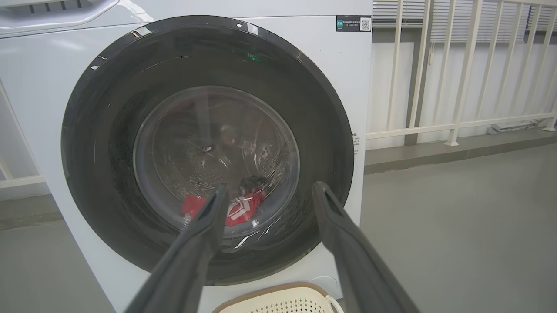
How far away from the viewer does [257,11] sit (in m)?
0.320

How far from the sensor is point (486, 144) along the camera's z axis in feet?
4.738

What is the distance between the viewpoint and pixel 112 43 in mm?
297

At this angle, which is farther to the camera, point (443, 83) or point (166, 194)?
point (443, 83)

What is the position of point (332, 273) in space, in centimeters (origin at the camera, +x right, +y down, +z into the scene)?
(13.8, 27.4, 54.7)

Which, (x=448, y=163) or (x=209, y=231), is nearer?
(x=209, y=231)

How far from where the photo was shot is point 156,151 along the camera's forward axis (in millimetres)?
401

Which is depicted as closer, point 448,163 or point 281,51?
point 281,51

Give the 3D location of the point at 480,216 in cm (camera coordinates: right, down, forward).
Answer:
(89.3, 21.5, 90.7)

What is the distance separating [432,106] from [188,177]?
1.750 meters

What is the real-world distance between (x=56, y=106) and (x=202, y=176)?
0.868ft

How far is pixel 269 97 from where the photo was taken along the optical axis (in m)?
0.344

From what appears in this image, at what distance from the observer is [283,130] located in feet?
1.296

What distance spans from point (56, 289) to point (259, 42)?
1.075m

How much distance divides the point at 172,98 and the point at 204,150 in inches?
5.02

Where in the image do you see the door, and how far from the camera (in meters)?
[108,131], 0.315 meters

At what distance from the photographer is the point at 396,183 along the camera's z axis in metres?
1.258

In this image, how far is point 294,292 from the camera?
0.525 metres
